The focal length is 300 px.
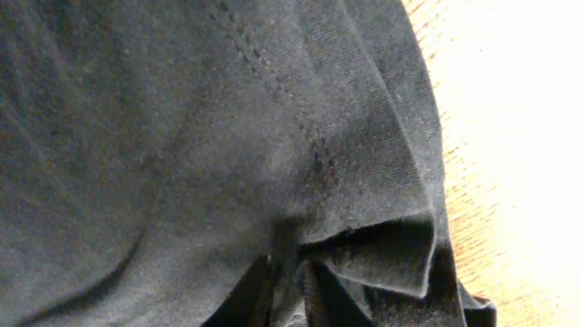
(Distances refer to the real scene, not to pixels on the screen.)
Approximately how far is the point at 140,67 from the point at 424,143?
0.08m

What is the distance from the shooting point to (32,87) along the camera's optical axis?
0.272 feet

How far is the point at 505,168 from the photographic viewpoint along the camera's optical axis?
8.3 centimetres

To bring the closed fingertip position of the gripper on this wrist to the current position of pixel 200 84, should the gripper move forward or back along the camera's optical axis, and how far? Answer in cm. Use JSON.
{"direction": "back", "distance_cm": 1.8}

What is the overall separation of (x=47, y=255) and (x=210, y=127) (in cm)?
10.3

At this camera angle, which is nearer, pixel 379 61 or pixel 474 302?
pixel 379 61

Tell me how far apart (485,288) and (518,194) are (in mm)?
40

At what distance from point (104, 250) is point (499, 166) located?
143mm

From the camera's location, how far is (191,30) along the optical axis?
7.0 cm

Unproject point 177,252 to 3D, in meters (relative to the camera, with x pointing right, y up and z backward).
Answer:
(-0.041, -0.033, -0.108)

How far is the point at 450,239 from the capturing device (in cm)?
9.6

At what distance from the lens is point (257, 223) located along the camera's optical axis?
100 millimetres

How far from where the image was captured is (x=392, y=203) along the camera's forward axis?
8.4 centimetres

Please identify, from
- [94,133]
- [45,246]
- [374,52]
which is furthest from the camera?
[45,246]

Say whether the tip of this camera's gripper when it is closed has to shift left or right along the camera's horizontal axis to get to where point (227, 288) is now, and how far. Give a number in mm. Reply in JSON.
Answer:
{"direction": "left", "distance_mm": 23}

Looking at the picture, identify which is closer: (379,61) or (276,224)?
(379,61)

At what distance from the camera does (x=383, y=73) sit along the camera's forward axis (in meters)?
0.07

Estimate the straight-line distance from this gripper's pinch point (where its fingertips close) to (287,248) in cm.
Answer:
0.8

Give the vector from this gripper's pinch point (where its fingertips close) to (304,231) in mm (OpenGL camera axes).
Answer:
(6, 13, 0)

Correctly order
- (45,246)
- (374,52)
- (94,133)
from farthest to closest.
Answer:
(45,246) > (94,133) > (374,52)

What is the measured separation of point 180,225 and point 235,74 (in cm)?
5.7

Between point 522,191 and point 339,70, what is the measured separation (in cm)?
6.5

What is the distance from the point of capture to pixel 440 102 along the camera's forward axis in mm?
77

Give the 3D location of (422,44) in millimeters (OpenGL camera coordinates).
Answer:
(33, 28, -71)

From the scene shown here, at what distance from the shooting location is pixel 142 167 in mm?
95

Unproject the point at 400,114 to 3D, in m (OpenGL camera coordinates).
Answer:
(0.029, 0.012, -0.075)
